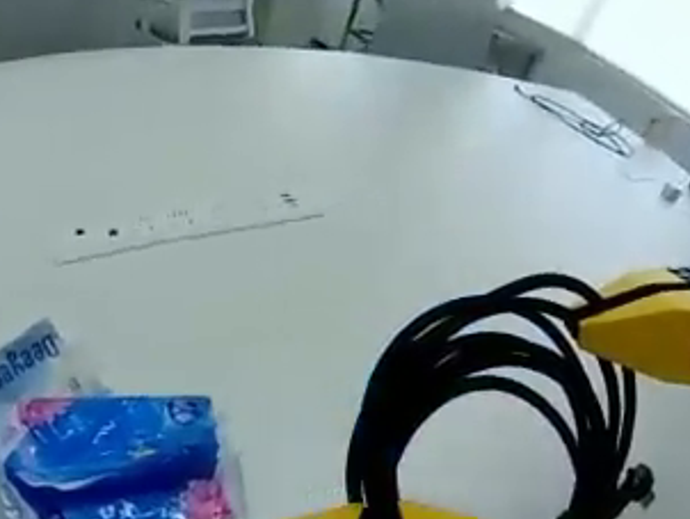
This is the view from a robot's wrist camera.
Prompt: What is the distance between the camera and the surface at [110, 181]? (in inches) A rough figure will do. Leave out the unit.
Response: 19

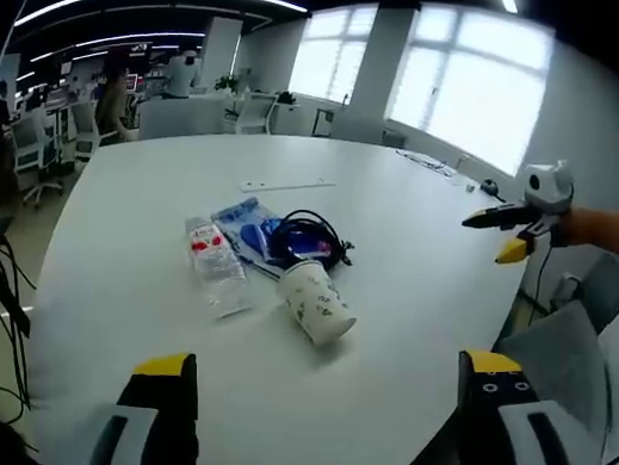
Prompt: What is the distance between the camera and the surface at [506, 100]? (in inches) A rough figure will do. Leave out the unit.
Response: 64

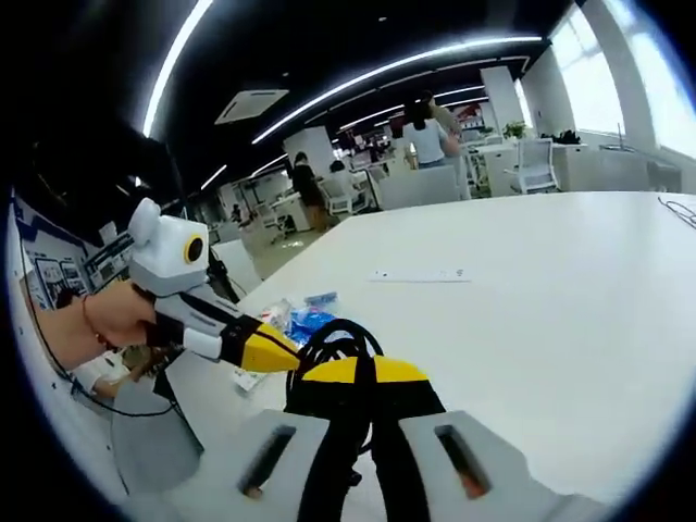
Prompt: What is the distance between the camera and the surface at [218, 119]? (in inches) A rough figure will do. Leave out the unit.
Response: 97

